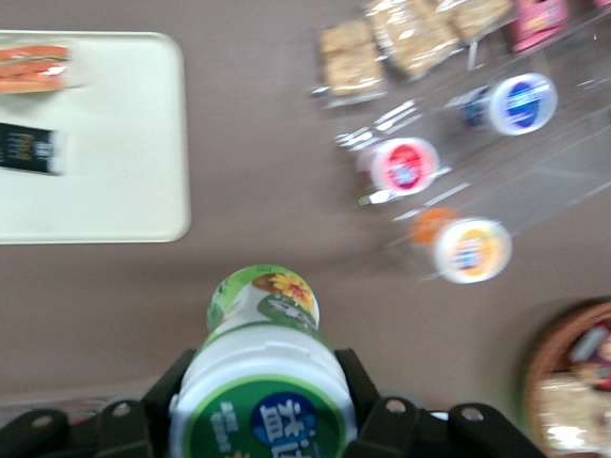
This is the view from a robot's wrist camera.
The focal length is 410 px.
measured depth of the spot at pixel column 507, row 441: 9.1cm
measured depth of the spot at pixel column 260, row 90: 52.9cm
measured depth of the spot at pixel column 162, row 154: 53.4cm
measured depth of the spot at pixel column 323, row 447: 11.7cm
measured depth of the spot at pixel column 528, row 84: 38.3cm
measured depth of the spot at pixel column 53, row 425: 9.7cm
